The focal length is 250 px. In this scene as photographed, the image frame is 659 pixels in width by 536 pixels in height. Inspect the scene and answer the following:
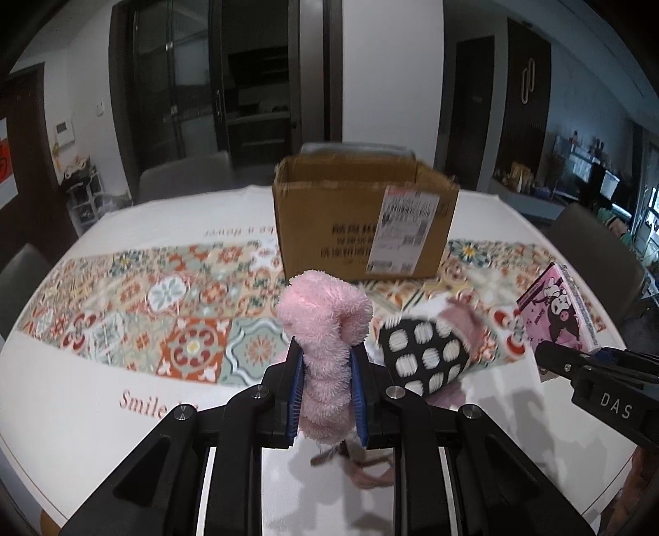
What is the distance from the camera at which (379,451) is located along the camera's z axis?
183mm

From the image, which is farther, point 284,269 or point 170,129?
point 170,129

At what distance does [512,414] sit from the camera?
0.203 metres

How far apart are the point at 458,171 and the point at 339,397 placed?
141.63 inches

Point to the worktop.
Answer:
[82, 392]

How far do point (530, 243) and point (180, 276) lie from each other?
0.773m

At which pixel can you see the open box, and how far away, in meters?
(363, 219), 0.301 meters

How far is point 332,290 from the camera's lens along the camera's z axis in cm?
11.0

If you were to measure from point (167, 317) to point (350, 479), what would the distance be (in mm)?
322

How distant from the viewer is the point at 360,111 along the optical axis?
3.909ft

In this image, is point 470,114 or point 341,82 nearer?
point 341,82

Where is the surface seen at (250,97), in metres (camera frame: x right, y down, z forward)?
(-1.085, -2.621, 2.807)

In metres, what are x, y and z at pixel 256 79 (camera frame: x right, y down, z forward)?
(-0.979, -2.798, 2.612)

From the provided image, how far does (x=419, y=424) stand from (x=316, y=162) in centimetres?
40.4

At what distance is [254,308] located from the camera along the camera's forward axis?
33.8cm

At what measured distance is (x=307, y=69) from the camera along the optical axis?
1.151 m

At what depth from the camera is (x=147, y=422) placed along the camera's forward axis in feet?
0.657

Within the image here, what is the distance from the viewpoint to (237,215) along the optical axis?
0.556 m

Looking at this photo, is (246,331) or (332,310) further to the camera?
(246,331)
